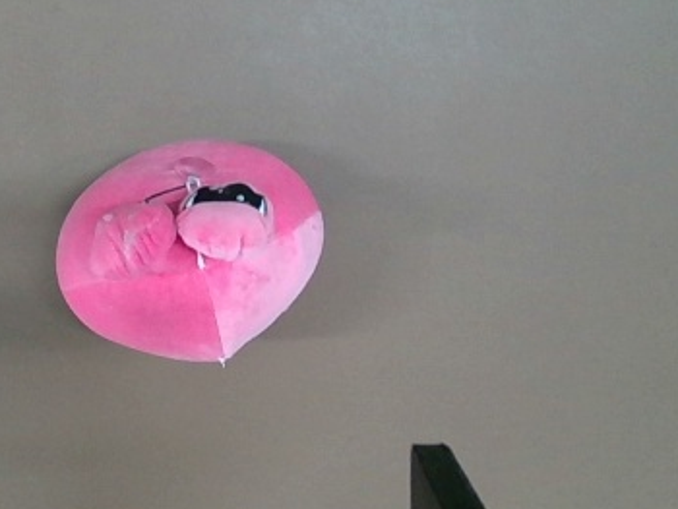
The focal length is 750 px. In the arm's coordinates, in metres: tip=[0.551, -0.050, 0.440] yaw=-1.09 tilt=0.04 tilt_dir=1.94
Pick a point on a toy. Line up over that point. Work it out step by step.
Toy: at (192, 248)
Spot straight below the gripper: (236, 239)
Offset right in the picture ≈ -0.027 m
Offset up in the picture ≈ -0.008 m
Picture right, in the arm's axes = (cos(yaw), sin(yaw)) = (cos(-1.09), sin(-1.09)) = (0.462, -0.887)
Picture up, in the arm's axes = (-sin(yaw), cos(yaw)) = (0.887, 0.462)
Move = offset right × picture right + offset up × picture up = -0.027 × (0.462, -0.887) + (-0.008) × (0.887, 0.462) = (-0.020, 0.020) m
Target = tip + move = (0.551, -0.050) + (-0.020, 0.020) = (0.531, -0.030) m
Length of the move = √((-0.020)² + 0.020²) = 0.028 m
Lined up before the move (within 0.02 m)? 0.028 ≥ 0.02, so no
